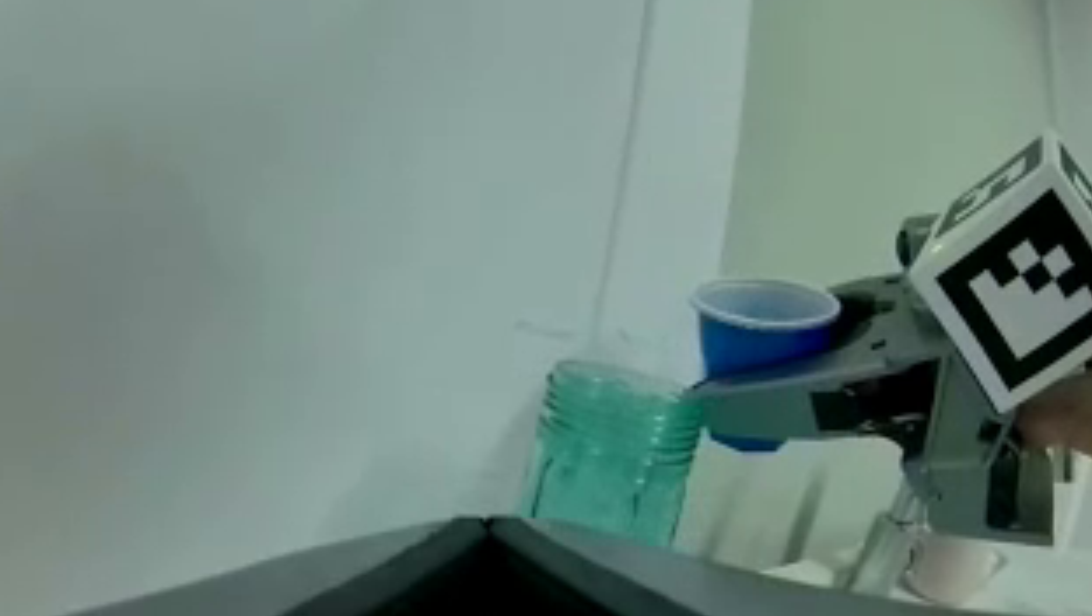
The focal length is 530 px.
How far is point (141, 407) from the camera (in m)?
0.24
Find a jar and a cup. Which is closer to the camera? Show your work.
Jar: pixel (617, 439), depth ≈ 17.7 cm
Cup: pixel (761, 327), depth ≈ 22.0 cm
Compare the depths: 17.7 < 22.0
Answer: jar
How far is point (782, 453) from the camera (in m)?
0.59
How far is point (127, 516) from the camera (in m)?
0.24
